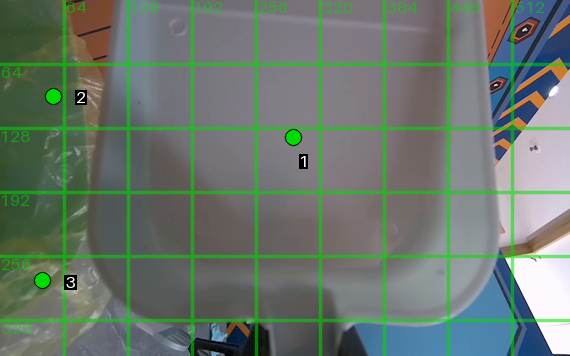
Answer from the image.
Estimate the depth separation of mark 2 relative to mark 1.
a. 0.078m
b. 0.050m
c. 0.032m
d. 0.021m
a
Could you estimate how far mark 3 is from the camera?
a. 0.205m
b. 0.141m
b
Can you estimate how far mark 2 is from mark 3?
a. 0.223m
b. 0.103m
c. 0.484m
b
